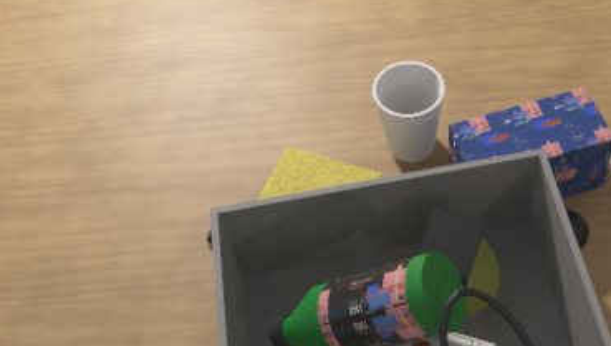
Can you tell how far pixel 240,224 is from the camera, in centimetres? That's 80 centimetres.
Can you tell how far the cup at 409,96 is from the camera, in centimetres? That's 93 centimetres.
Can you tell how far the block at 454,240 is from the camera, in centimetres? That's 75 centimetres.
Can you tell how far the bottle at 373,310 is from the camera, in centimetres? That's 67 centimetres.
